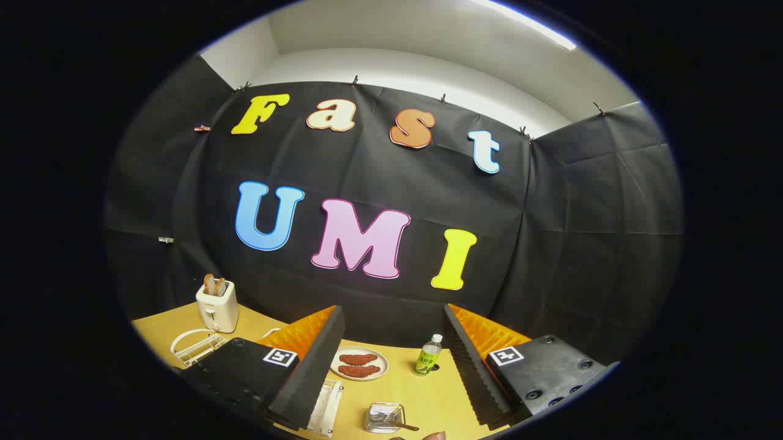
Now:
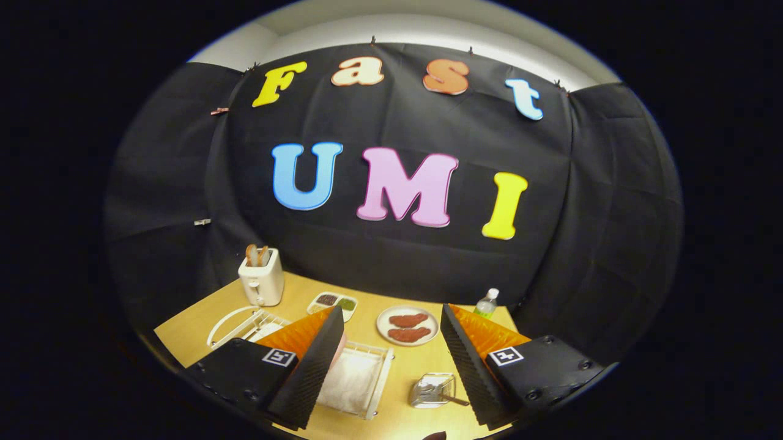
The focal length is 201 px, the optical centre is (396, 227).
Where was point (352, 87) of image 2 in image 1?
[324, 131]
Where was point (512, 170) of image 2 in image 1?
[463, 225]
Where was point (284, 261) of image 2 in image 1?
[238, 295]
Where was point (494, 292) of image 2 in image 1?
[438, 337]
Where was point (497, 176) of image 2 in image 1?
[447, 232]
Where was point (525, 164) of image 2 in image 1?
[476, 219]
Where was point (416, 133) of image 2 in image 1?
[374, 187]
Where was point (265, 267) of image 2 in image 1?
[221, 297]
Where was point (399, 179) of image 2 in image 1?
[353, 233]
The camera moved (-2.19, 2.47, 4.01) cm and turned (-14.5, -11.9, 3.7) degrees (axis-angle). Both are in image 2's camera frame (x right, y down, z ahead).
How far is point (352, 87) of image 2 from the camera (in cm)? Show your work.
Match in image 1: (324, 131)
Lens distortion: too large to triangulate
Depth: about 56.7 cm
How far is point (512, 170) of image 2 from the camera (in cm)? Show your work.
Match in image 1: (463, 225)
Lens distortion: too large to triangulate
Depth: about 63.2 cm
